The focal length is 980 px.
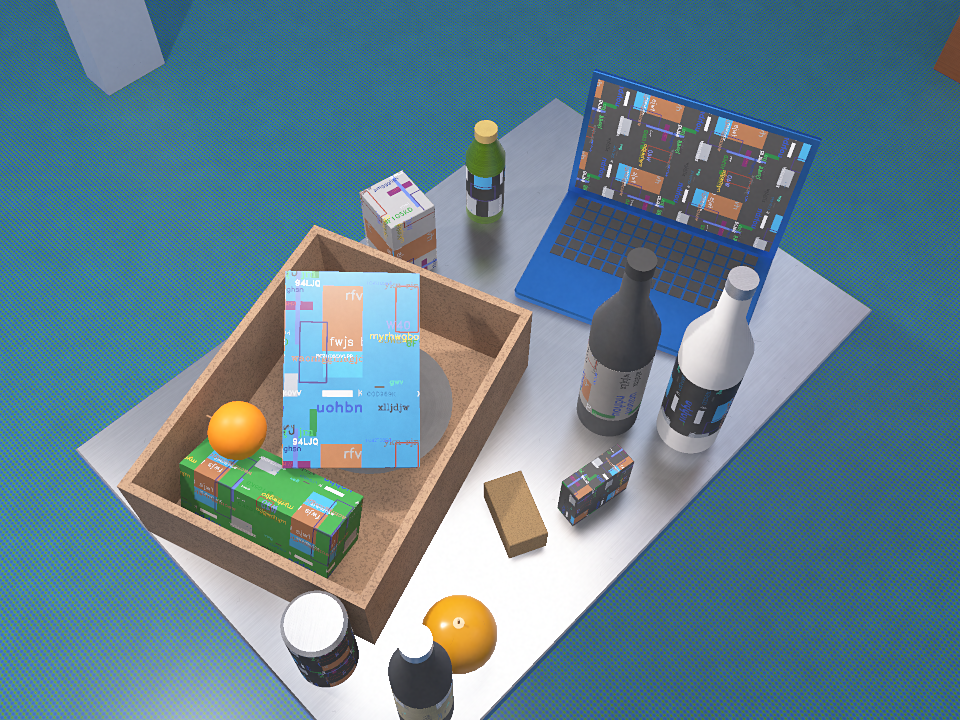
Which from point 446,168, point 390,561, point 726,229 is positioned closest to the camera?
point 390,561

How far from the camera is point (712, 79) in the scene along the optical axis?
9.059ft

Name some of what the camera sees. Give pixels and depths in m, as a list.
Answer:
- bottle (485,175): 1.307 m
- can (320,638): 0.950 m

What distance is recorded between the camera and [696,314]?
129.4 centimetres

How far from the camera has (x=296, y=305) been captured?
1.11 metres

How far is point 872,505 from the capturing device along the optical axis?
6.780 ft

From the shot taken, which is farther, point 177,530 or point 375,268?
point 375,268

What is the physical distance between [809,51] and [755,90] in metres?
0.24

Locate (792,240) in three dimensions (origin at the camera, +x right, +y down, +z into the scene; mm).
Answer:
(778, -297, 2450)

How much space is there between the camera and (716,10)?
2.92m

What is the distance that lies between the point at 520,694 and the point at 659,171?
3.412ft

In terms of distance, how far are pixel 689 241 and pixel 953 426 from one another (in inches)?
45.22

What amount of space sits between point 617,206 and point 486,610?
0.63 metres

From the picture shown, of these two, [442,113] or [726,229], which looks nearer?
[726,229]

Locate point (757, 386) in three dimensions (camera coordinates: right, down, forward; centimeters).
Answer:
(35.2, 3.4, 124.9)

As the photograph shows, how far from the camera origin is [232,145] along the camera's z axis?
2.61m

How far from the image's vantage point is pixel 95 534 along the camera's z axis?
2.02 meters

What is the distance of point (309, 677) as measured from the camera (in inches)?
40.04
